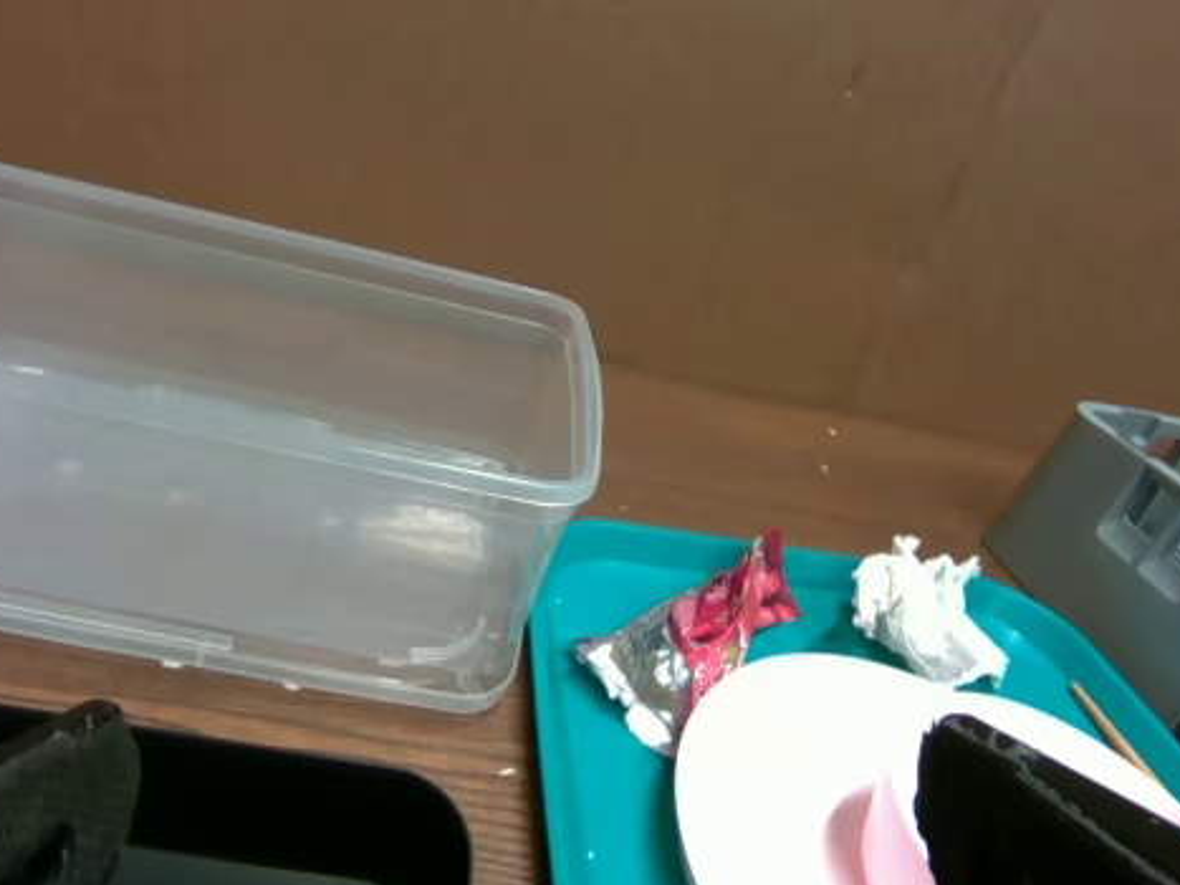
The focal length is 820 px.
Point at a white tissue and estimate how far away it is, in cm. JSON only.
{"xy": [913, 618], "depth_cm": 36.6}
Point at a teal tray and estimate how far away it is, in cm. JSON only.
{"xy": [625, 565], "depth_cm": 40.8}
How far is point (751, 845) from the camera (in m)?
0.27
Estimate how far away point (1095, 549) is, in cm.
45.3
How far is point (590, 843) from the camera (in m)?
0.27
